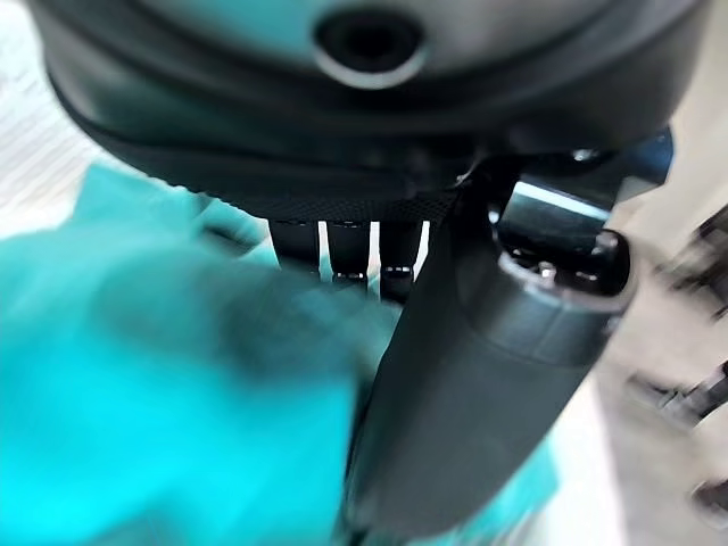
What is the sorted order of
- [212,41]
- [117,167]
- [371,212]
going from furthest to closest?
[117,167] → [371,212] → [212,41]

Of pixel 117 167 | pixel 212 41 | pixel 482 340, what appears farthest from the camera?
pixel 117 167

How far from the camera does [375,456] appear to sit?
9.6 cm

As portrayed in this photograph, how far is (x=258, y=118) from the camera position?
0.173 ft

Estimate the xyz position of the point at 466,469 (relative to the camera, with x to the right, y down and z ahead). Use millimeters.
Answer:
(23, 48, 91)

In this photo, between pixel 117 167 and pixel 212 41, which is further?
pixel 117 167

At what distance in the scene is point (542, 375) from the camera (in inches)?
2.71

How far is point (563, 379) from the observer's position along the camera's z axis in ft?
0.230

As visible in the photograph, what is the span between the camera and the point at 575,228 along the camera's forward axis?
0.213 feet

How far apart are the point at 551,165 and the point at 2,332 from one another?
0.526 ft

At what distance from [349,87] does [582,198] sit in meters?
0.045

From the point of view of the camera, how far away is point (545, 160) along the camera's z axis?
0.061 meters

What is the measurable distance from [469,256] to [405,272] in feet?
0.240

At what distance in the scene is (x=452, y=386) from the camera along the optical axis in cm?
7.5

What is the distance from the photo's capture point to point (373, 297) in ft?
0.445

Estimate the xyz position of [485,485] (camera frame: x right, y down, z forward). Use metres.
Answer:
(0.029, 0.055, 0.095)

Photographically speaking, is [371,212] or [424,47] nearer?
[424,47]

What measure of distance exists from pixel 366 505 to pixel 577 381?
0.228 feet

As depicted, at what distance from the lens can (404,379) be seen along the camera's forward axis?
8.4cm

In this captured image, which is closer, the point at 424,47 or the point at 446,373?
the point at 424,47

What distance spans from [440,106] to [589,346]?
5.1cm

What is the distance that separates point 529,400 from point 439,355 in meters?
0.021

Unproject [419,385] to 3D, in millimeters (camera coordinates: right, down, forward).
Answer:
(9, 23, 80)
